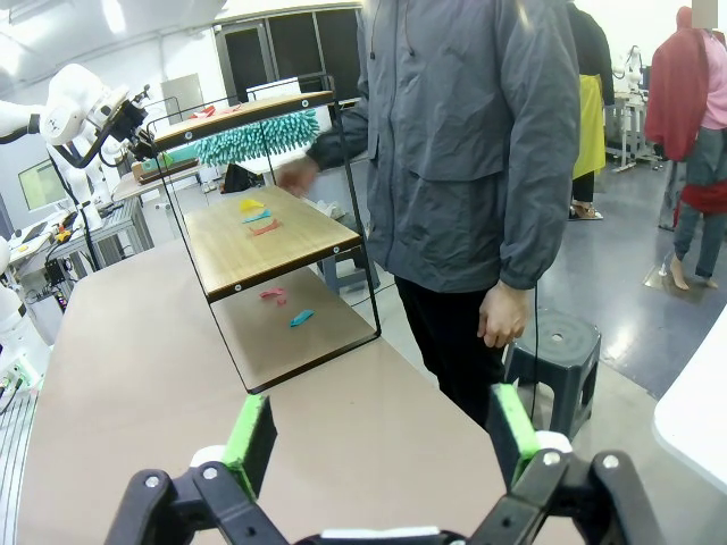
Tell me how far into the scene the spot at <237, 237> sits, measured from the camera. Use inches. I'd say 23.0 inches.
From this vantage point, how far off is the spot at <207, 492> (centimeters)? About 8.5 centimeters.
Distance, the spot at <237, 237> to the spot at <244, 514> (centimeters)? The distance is about 54.4 centimeters.
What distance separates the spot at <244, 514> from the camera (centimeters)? Around 7.8 centimeters.
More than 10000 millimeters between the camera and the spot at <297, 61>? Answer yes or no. no
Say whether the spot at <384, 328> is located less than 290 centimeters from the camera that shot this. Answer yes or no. yes
